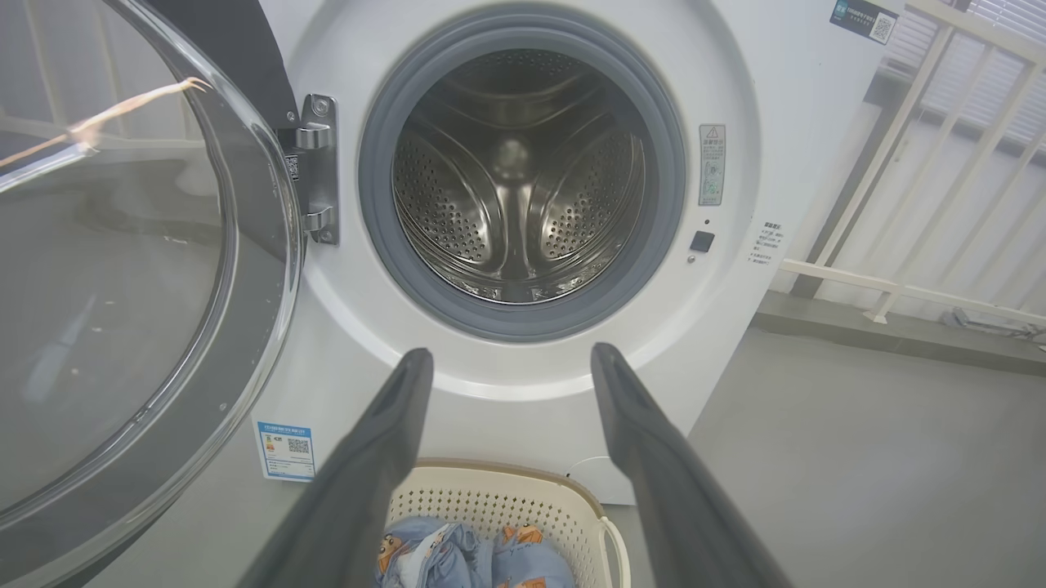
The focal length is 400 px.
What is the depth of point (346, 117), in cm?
34.4
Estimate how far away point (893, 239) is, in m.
1.248
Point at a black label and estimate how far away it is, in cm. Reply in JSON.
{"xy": [866, 21], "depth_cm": 31.8}
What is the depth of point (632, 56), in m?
0.336
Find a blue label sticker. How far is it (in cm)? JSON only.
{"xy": [288, 456], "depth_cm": 51.7}
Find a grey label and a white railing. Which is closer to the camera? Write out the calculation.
Grey label: at (713, 131), depth ≈ 37.5 cm
White railing: at (960, 260), depth ≈ 126.6 cm
Compare the depths: 37.5 < 126.6
Closer: grey label
